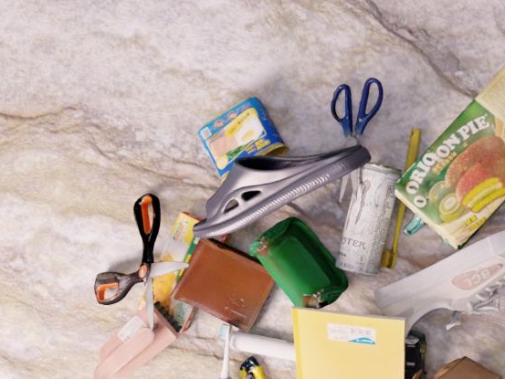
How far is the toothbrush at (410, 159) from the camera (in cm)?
111.7
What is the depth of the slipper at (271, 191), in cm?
109.1
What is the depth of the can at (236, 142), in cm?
115.0
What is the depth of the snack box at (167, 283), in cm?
119.2
